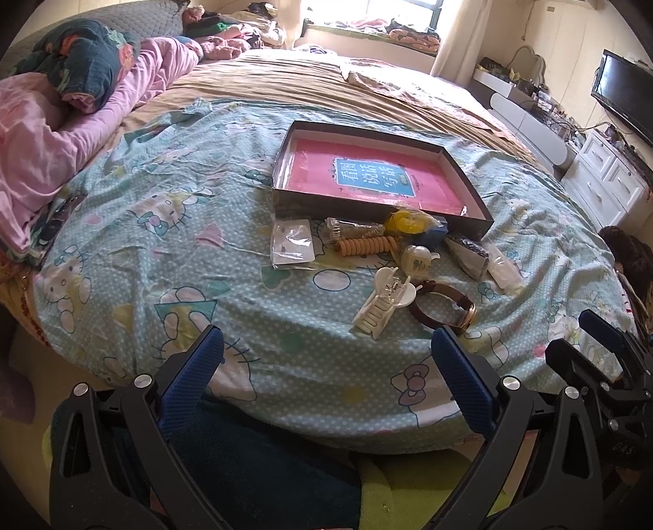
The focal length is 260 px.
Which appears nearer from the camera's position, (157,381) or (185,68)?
(157,381)

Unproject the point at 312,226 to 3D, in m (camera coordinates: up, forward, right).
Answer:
(0.045, 0.295, -0.016)

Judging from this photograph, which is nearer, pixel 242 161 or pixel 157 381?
pixel 157 381

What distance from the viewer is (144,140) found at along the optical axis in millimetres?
386

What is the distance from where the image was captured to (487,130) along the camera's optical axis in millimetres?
733

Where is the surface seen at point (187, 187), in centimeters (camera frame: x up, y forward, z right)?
(11.0, 31.4, -19.8)

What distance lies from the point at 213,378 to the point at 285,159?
0.31m

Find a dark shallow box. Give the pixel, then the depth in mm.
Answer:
(436, 185), 397 mm

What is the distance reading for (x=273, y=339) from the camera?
209 mm

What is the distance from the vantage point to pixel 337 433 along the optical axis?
18.2cm

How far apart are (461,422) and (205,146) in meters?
0.54

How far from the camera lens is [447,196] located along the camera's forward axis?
0.38m

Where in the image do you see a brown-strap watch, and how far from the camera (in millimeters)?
[444,308], 247 millimeters

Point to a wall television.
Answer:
(624, 96)

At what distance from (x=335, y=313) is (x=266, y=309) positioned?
6.2cm

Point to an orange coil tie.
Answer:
(364, 245)

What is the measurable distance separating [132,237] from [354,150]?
38.2 centimetres

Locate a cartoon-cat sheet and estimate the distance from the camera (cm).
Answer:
(161, 228), 25.7 cm

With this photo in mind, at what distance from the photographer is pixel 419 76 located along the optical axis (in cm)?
119.0

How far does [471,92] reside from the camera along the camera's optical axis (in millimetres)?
1961

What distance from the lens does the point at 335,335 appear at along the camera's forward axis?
20.7cm

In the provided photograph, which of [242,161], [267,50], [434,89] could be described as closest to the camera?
[242,161]
